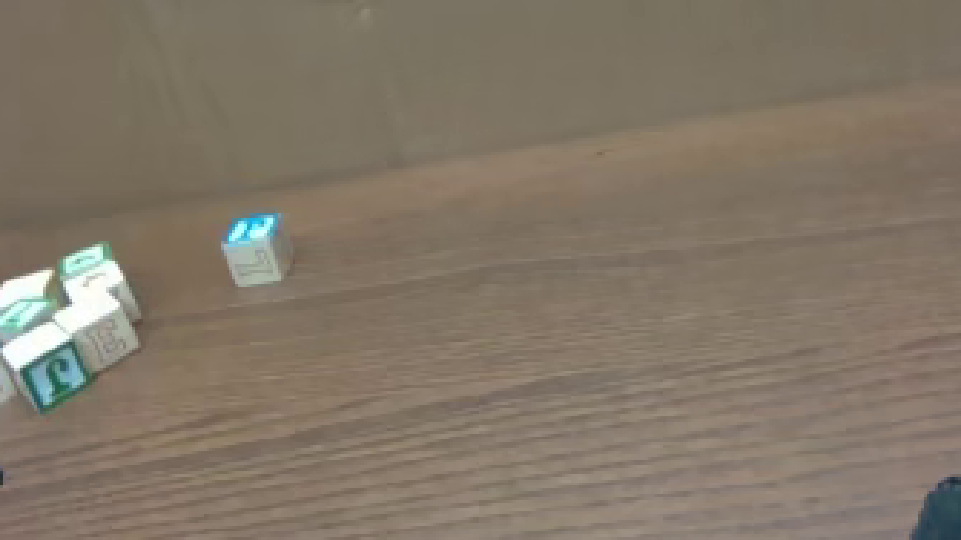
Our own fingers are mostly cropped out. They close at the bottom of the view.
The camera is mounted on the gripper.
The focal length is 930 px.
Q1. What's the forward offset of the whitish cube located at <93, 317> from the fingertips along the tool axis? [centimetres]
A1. About 34.6 cm.

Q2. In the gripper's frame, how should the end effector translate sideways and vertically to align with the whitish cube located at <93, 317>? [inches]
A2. 8.0 in to the left, 7.9 in down.

